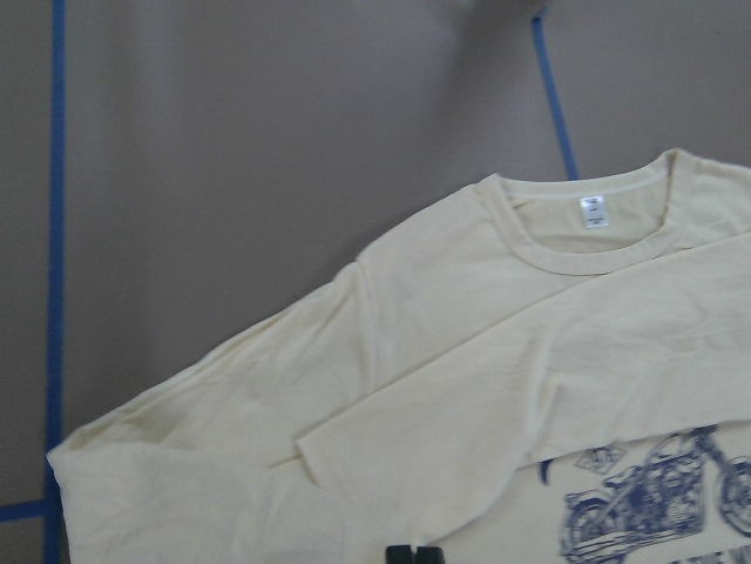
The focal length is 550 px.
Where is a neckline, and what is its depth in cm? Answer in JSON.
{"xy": [676, 163], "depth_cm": 46.8}
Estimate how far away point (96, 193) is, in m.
0.396
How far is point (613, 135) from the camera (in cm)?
46.8
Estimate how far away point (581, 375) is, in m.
0.406
